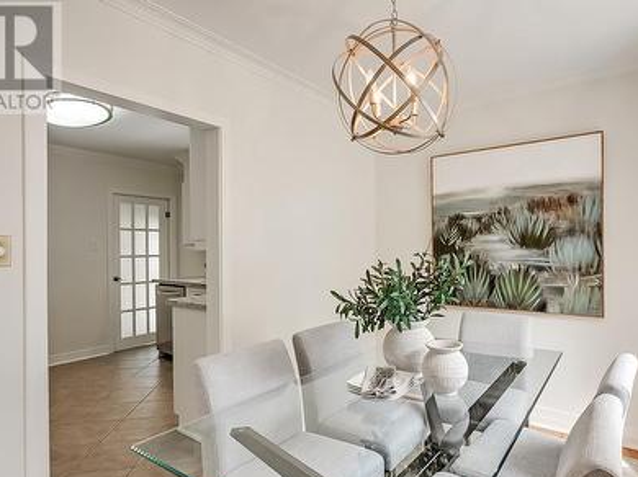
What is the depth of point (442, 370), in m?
1.68
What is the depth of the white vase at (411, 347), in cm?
182.9
